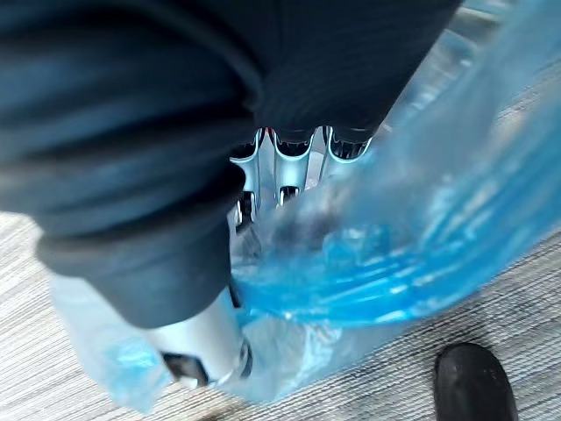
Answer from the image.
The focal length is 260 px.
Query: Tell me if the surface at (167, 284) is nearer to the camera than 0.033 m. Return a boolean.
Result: False
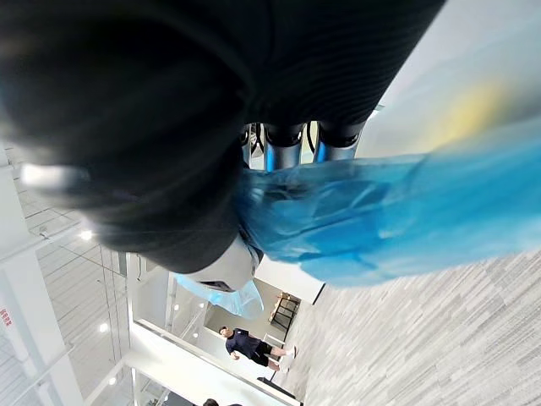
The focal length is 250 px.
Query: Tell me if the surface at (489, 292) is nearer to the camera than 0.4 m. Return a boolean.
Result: False
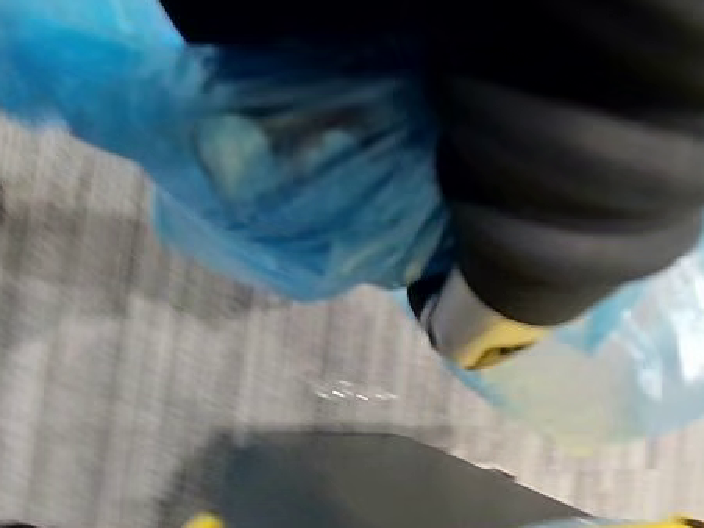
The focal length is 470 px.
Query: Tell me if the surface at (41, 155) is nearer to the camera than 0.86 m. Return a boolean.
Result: True
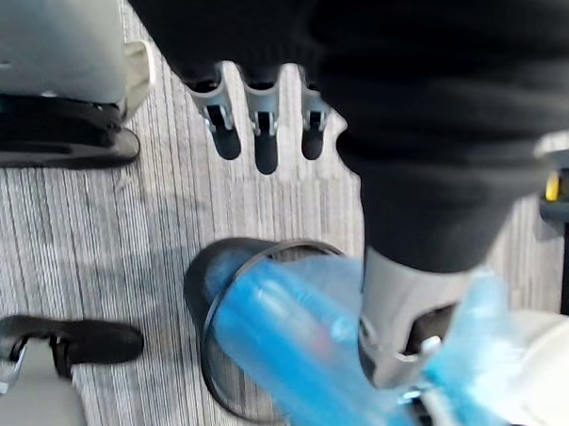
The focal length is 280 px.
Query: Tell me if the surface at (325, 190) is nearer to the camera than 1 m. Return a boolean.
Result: True
